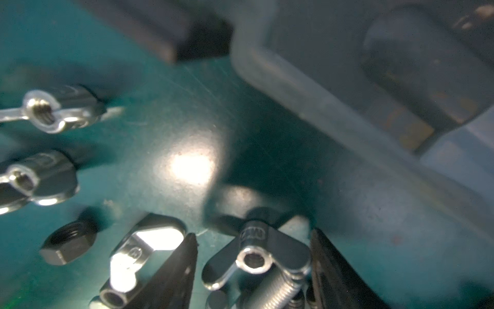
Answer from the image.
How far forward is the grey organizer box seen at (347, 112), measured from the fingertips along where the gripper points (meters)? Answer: 0.009 m.
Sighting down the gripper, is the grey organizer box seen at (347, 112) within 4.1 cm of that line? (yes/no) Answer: No.
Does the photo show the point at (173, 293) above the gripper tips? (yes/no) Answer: No.
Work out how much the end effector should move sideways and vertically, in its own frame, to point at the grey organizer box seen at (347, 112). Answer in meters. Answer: Right: 0.042 m / up: 0.068 m.
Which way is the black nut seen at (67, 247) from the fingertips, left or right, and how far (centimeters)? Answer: Left: 10.4 cm.
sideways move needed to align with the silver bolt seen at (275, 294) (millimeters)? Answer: Right: 15 mm.
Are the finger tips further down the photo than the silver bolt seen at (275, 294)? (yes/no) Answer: No.
